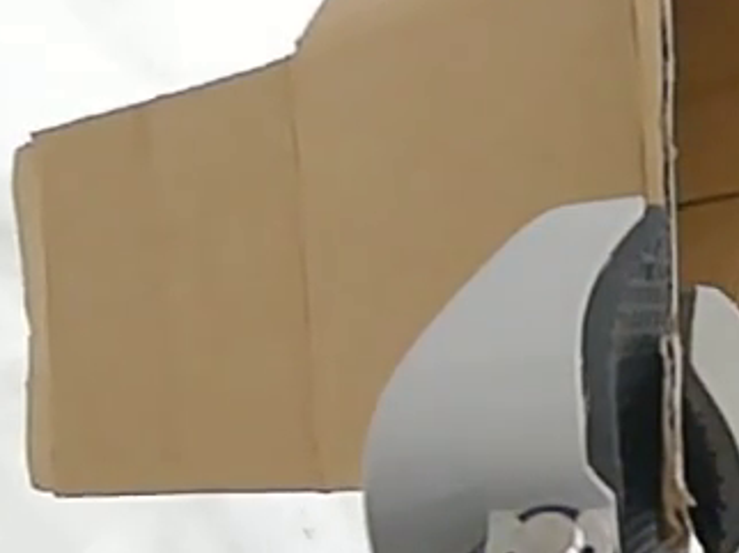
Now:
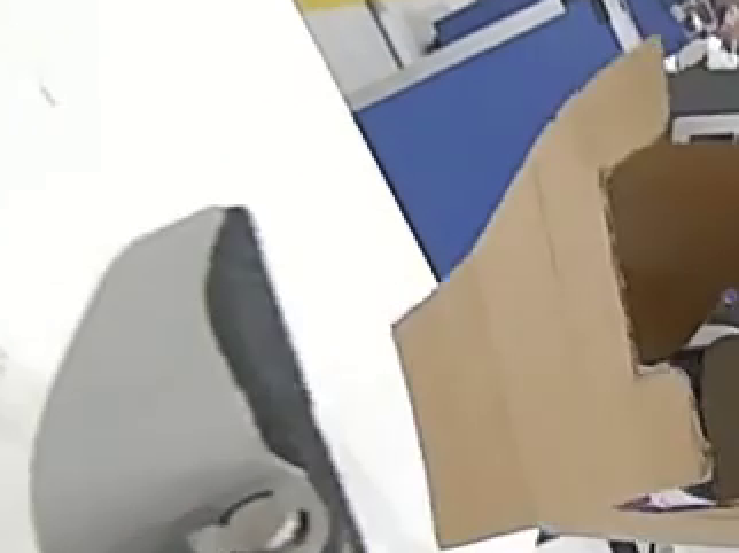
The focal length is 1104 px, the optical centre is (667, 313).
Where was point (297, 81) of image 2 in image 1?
out of view
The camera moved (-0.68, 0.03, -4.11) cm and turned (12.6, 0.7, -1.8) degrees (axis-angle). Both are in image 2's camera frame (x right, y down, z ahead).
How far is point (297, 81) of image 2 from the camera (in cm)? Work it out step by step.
In image 1: out of view, so can't triangulate
Depth by eye ≈ 66.2 cm
